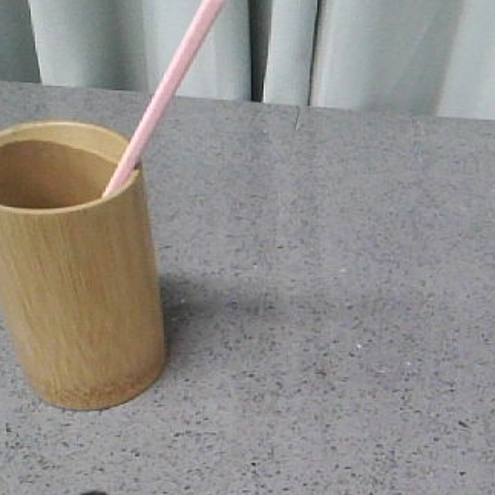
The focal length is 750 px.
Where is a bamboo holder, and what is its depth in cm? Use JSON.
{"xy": [69, 255], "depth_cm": 33.2}
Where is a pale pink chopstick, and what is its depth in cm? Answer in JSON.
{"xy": [161, 98], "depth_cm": 32.3}
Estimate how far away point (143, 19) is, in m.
0.660
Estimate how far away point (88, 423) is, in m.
0.401
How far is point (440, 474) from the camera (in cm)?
39.1
